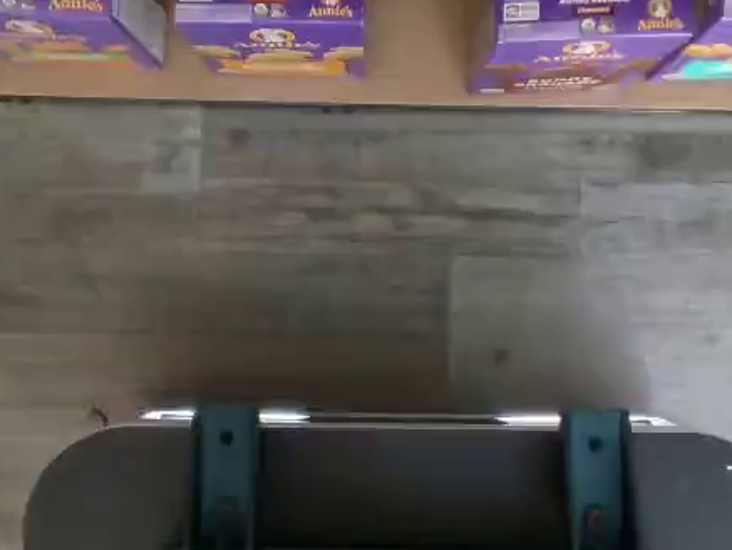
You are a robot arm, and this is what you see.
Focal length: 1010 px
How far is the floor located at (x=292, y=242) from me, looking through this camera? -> 0.980 m.
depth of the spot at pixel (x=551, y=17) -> 0.706 m.
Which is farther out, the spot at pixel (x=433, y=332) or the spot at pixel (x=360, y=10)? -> The spot at pixel (x=433, y=332).
